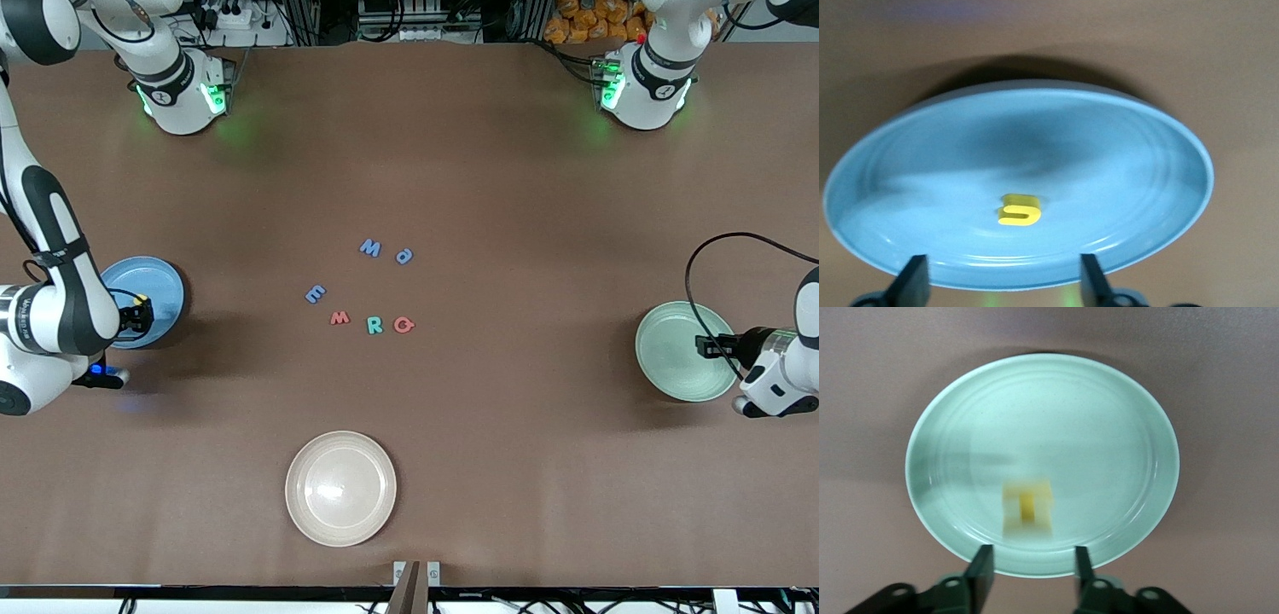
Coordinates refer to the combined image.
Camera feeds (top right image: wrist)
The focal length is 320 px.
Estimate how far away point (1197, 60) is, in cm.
12.9
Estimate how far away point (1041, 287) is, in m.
0.248
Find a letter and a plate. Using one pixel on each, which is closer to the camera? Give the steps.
Letter: at (1020, 211), depth ≈ 18.6 cm
Plate: at (1090, 154), depth ≈ 16.4 cm
Comparison: 16.4 < 18.6
Closer to the camera: plate
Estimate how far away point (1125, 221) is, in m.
0.208
